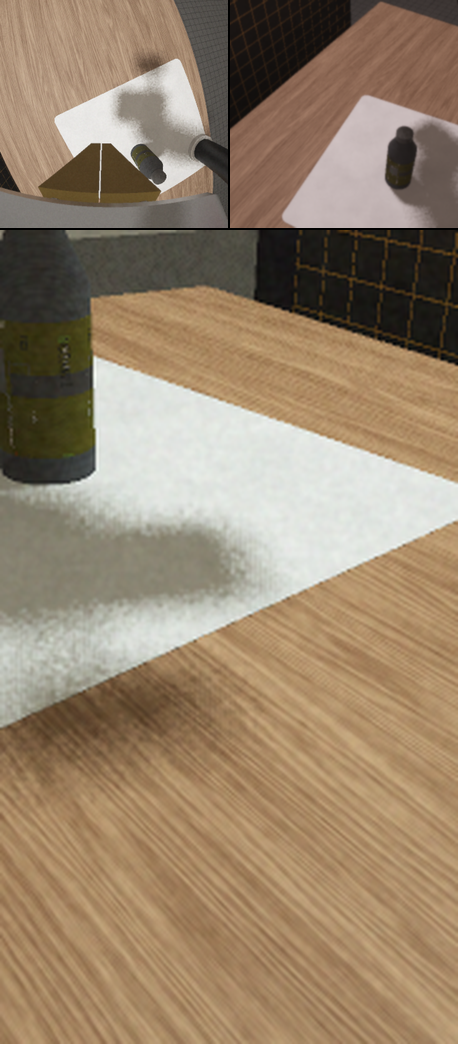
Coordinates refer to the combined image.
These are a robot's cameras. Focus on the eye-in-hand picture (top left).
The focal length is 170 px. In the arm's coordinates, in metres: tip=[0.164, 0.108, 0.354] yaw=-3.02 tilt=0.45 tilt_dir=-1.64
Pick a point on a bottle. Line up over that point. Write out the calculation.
Bottle: pixel (148, 164)
Spot straight below the gripper: (91, 103)
Error right in the picture ≈ 0.120 m
Error up in the picture ≈ -0.118 m
Picture right, in the arm's axes = (cos(yaw), sin(yaw)) = (cos(-3.02), sin(-3.02)) = (-0.993, -0.121)
Picture up, in the arm's axes = (-sin(yaw), cos(yaw)) = (0.121, -0.993)
Move = error right * picture right + error up * picture up = 0.120 * (-0.993, -0.121) + (-0.118) * (0.121, -0.993) = (-0.133, 0.103) m
Goal = tip + move = (0.164, 0.108) + (-0.133, 0.103) = (0.031, 0.211) m
Distance to move = sqrt((-0.133)^2 + 0.103^2) = 0.168 m
Lined up before the move (within 0.02 m)? 0.168 >= 0.02, so no
